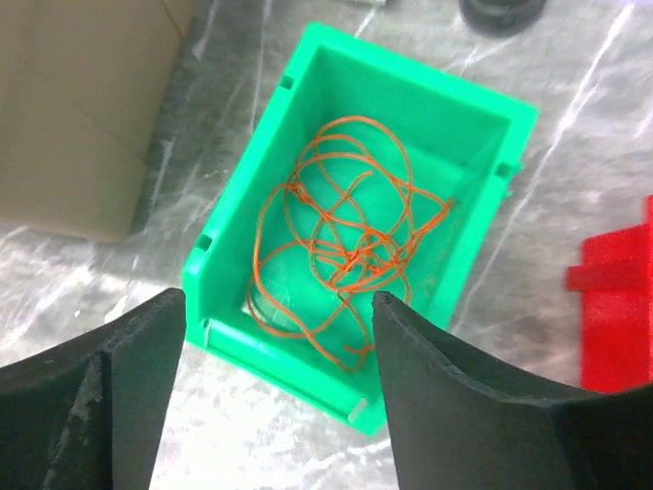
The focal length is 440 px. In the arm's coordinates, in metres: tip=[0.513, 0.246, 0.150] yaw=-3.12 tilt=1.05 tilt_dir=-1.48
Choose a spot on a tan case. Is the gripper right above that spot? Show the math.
Tan case: at (19, 135)
Spot straight below the gripper: (311, 308)
Offset right in the picture ~ -0.097 m
Offset up in the picture ~ 0.062 m
Picture right, in the arm's axes = (cos(yaw), sin(yaw)) = (cos(-3.12), sin(-3.12)) = (-1.000, -0.022)
Picture up, in the arm's axes = (-sin(yaw), cos(yaw)) = (0.022, -1.000)
Move = offset right * picture right + offset up * picture up = -0.097 * (-1.000, -0.022) + 0.062 * (0.022, -1.000) = (0.098, -0.060) m
New position = tip + move = (0.513, 0.246) + (0.098, -0.060) = (0.611, 0.186) m
Distance to move = sqrt(0.098**2 + (-0.060)**2) = 0.115 m
Lined up (within 0.02 m)? 0.115 >= 0.02, so no
